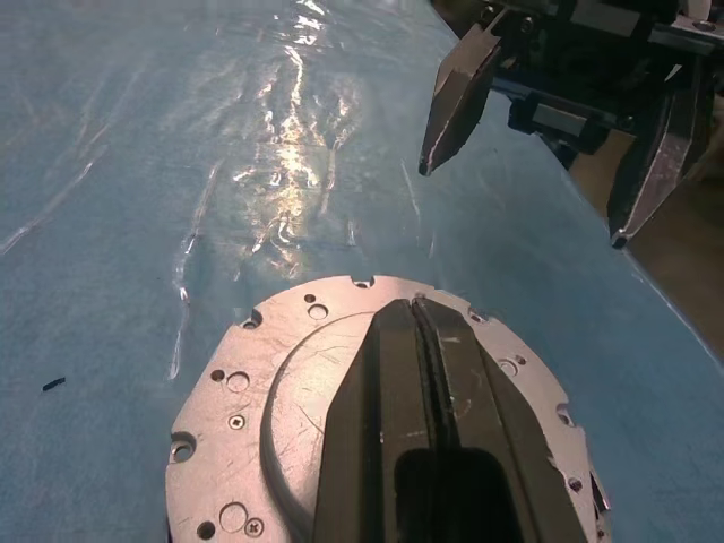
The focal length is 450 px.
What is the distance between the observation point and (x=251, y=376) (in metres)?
0.128

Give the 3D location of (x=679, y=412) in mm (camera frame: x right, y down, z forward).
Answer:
(137, 59, 191)

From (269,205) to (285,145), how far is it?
0.194ft

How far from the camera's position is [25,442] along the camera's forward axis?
0.121 m

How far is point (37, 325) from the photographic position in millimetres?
145

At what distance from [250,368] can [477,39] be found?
0.425 feet

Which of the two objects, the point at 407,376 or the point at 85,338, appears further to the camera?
the point at 85,338

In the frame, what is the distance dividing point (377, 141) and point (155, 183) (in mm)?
140

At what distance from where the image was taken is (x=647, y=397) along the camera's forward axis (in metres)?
0.193

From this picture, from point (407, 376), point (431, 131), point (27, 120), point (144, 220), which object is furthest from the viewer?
point (27, 120)

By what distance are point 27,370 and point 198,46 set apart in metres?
0.277

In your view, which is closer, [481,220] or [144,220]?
[144,220]

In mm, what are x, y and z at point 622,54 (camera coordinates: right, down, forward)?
(86, -73, 144)

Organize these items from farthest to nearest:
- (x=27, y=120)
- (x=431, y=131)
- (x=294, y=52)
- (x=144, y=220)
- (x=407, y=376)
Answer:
1. (x=294, y=52)
2. (x=27, y=120)
3. (x=144, y=220)
4. (x=431, y=131)
5. (x=407, y=376)

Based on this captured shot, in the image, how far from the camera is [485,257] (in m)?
0.234

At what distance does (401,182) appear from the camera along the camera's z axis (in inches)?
10.22

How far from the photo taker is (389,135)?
296 millimetres

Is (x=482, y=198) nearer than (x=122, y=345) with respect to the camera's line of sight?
No

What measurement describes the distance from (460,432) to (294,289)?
4.21 inches

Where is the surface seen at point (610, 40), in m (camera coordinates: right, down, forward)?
(0.080, -0.077, 0.142)

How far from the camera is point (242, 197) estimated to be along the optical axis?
0.713 feet

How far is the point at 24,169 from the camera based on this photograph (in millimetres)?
196

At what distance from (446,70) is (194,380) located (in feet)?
0.419
